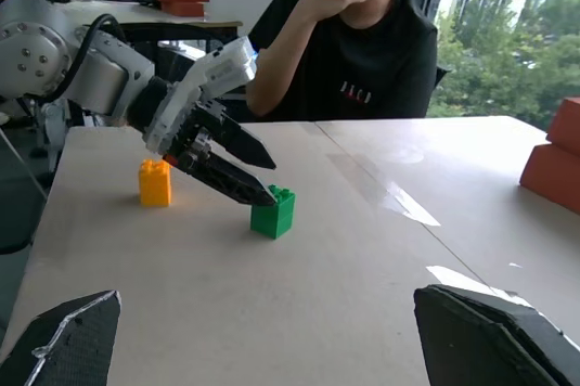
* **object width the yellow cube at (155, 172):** 0.03 metres.
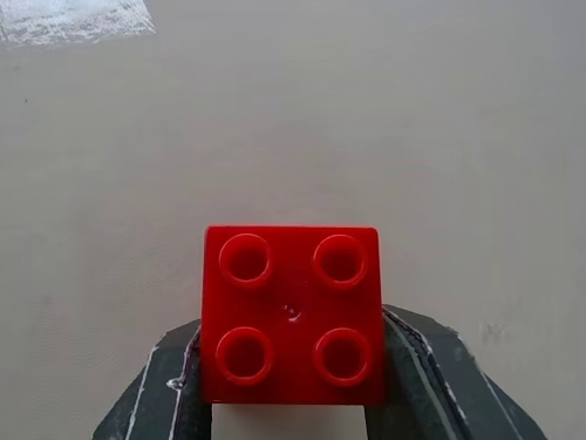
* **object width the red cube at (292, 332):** 0.03 metres.
